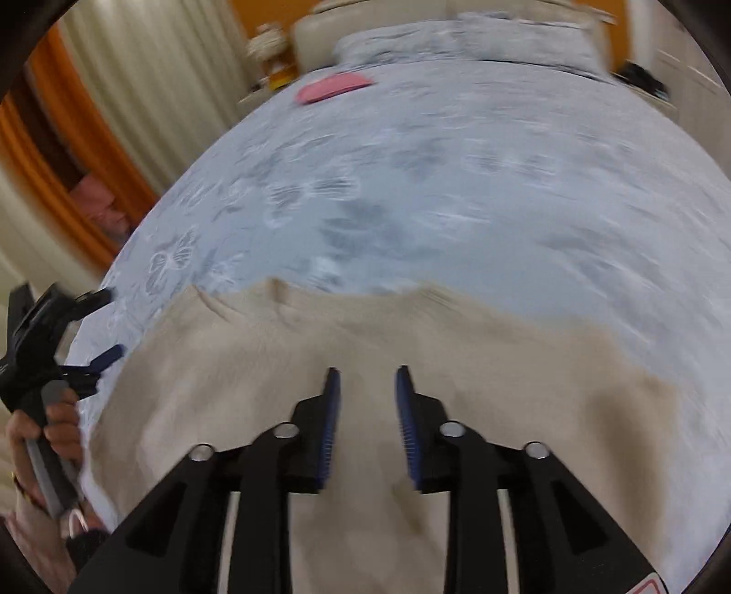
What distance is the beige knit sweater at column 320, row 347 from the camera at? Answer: 20.5 centimetres
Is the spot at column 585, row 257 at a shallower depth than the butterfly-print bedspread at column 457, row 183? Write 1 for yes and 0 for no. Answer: 1
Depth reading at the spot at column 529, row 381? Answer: 15.7 centimetres
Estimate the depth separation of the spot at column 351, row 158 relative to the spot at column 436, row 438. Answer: 30.5 centimetres
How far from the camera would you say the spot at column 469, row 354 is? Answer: 17.9 centimetres
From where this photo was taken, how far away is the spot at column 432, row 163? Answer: 32.1 centimetres
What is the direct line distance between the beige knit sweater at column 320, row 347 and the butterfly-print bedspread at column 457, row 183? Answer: 23.3 centimetres
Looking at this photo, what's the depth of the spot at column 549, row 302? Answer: 18.5 centimetres
